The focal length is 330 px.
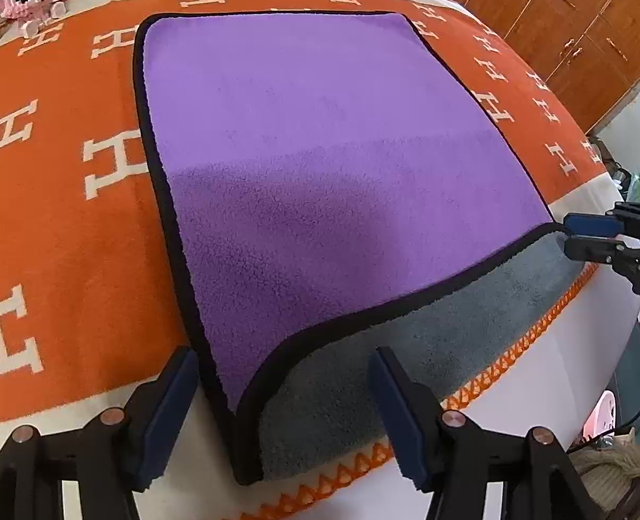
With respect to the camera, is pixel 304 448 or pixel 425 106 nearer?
pixel 304 448

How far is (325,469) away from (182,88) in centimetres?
22.7

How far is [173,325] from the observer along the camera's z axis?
0.421ft

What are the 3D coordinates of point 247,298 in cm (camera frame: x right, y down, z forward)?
(-3.1, 1.7, 13.8)

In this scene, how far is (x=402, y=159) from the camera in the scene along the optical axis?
202mm

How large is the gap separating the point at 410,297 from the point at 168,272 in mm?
114

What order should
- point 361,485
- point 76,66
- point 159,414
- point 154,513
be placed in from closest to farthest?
point 159,414, point 154,513, point 361,485, point 76,66

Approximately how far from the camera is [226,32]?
214 millimetres

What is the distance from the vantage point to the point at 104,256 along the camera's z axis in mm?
129

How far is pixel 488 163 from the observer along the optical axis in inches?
9.23

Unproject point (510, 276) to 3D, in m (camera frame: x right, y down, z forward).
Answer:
(0.120, 0.009, 0.180)

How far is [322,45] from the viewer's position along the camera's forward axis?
0.237m

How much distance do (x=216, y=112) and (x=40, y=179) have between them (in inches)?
4.47

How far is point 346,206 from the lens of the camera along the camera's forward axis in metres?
0.172

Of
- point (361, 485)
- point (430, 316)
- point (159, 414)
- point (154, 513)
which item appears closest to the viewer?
point (159, 414)

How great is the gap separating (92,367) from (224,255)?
3.10 inches

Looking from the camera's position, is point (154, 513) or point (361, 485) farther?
point (361, 485)

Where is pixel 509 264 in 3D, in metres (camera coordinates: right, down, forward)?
(0.122, 0.002, 0.185)

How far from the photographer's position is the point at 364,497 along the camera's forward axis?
12.1 centimetres

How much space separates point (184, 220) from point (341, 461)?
13.2cm

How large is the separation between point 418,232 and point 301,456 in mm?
130

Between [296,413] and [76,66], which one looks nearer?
[296,413]

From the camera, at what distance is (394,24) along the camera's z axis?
29.2 cm
